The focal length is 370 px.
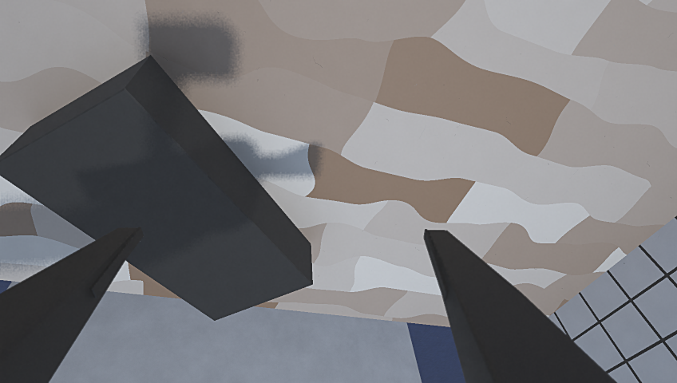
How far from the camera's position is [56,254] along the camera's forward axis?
365 mm

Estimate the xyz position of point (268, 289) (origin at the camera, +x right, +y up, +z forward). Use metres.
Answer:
(-0.066, -0.093, 0.348)

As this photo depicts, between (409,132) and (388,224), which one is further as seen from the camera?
(388,224)

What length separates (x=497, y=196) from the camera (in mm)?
369

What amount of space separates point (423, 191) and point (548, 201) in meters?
0.138

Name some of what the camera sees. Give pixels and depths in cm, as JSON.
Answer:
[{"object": "box", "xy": [163, 190], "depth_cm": 26.0}]

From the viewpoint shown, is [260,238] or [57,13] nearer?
[57,13]

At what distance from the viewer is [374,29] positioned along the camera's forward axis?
0.252 m

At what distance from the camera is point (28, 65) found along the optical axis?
0.246m

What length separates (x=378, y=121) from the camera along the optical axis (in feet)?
0.983

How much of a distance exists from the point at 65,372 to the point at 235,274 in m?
0.533

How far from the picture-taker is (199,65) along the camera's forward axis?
25.7 cm

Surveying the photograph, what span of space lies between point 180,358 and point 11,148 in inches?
22.90

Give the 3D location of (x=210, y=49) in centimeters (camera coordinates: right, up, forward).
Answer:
(-8.7, 9.7, 25.0)

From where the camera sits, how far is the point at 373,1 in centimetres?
24.0

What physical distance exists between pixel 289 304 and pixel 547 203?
31.8 centimetres

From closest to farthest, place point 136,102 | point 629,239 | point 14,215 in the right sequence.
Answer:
1. point 136,102
2. point 14,215
3. point 629,239

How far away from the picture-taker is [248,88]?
271 mm
